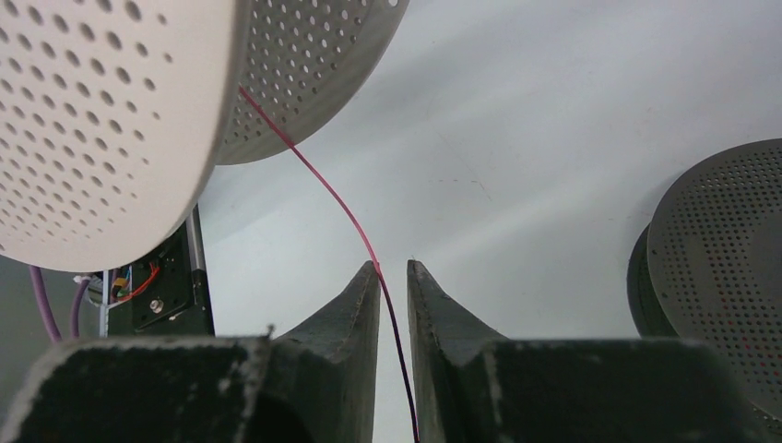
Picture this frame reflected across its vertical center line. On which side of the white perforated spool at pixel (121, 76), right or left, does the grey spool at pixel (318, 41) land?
left
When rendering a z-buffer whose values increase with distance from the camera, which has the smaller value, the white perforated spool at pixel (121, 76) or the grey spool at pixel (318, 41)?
the white perforated spool
